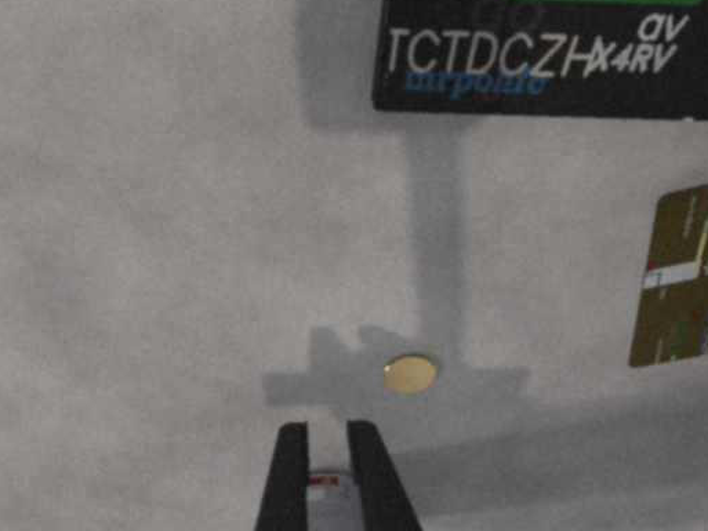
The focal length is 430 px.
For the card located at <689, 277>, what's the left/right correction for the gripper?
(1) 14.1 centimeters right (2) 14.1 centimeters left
1
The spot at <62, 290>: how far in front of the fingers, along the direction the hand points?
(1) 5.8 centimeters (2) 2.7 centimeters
1
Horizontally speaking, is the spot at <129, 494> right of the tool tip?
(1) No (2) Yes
1
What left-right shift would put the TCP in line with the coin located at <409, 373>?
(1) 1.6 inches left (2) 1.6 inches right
2
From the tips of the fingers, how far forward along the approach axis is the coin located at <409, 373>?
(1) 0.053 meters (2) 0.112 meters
1
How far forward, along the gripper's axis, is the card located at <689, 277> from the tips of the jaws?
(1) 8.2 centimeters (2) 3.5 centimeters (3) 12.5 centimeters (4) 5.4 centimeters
4
